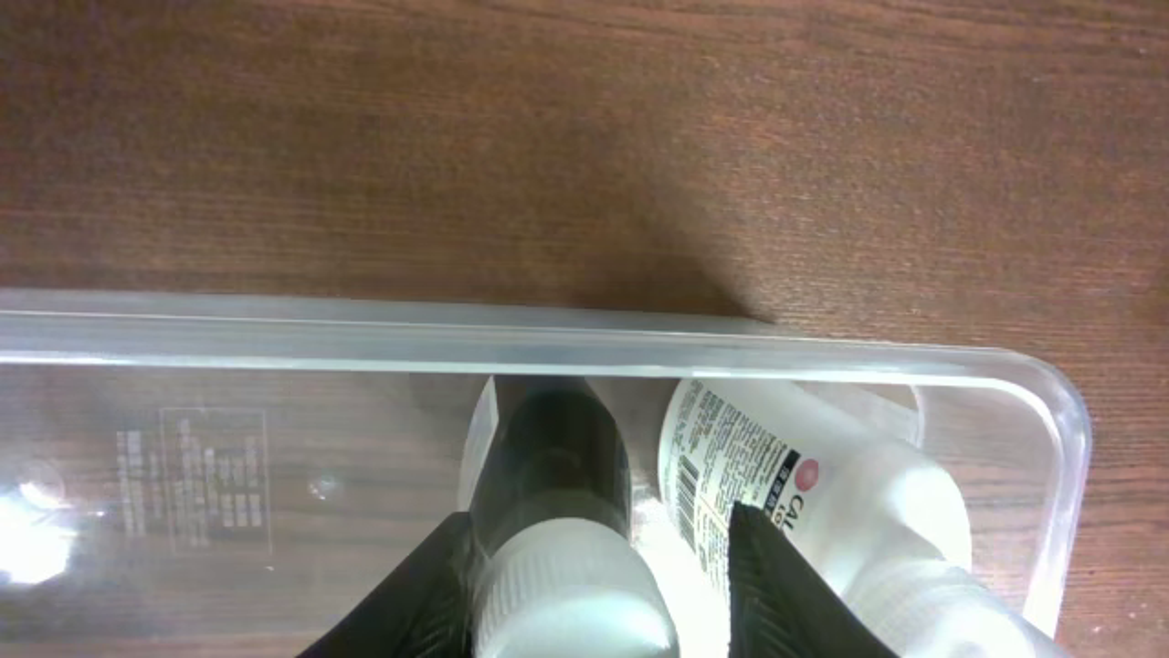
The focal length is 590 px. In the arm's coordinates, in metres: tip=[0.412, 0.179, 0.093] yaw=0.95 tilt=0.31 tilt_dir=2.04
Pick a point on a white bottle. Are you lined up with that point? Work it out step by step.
White bottle: at (764, 448)
Going straight down, the gripper lands at: (577, 544)
Gap right in the picture: about 0.047 m
Gap up in the picture: about 0.001 m
Picture right, in the arm's axes = (cos(yaw), sin(yaw)) = (cos(0.95), sin(0.95)) = (0.582, 0.813)
Picture up, in the arm's axes = (-sin(yaw), cos(yaw)) = (-0.813, 0.582)
Move = gap right * picture right + gap up * picture up = 0.047 * (0.582, 0.813) + 0.001 * (-0.813, 0.582) = (0.027, 0.039) m
New position = tip + move = (0.412, 0.179) + (0.027, 0.039) = (0.439, 0.218) m
Distance to move = sqrt(0.027^2 + 0.039^2) = 0.047 m
Lined up (within 0.02 m)? 0.047 >= 0.02, so no
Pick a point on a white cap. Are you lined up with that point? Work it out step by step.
White cap: at (570, 602)
Going straight down, the gripper lands at: (577, 544)
Gap right in the picture: about -0.004 m
Gap up in the picture: about 0.004 m
Picture right, in the arm's axes = (cos(yaw), sin(yaw)) = (cos(0.95), sin(0.95)) = (0.582, 0.813)
Picture up, in the arm's axes = (-sin(yaw), cos(yaw)) = (-0.813, 0.582)
Move = gap right * picture right + gap up * picture up = -0.004 * (0.582, 0.813) + 0.004 * (-0.813, 0.582) = (-0.006, -0.001) m
New position = tip + move = (0.412, 0.179) + (-0.006, -0.001) = (0.406, 0.178) m
Distance to move = sqrt((-0.006)^2 + (-0.001)^2) = 0.006 m
Lined up (within 0.02 m)? 0.006 < 0.02, so yes
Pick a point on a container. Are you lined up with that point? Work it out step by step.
Container: at (232, 428)
Going straight down, the gripper lands at: (577, 544)
Gap right in the picture: about -0.095 m
Gap up in the picture: about -0.012 m, after correcting for the viewing angle (in raw pixels, the point is above the landing spot)
Picture right, in the arm's axes = (cos(yaw), sin(yaw)) = (cos(0.95), sin(0.95)) = (0.582, 0.813)
Picture up, in the arm's axes = (-sin(yaw), cos(yaw)) = (-0.813, 0.582)
Move = gap right * picture right + gap up * picture up = -0.095 * (0.582, 0.813) + (-0.012) * (-0.813, 0.582) = (-0.046, -0.084) m
New position = tip + move = (0.412, 0.179) + (-0.046, -0.084) = (0.366, 0.095) m
Distance to move = sqrt((-0.046)^2 + (-0.084)^2) = 0.096 m
Lined up (within 0.02 m)? 0.096 >= 0.02, so no
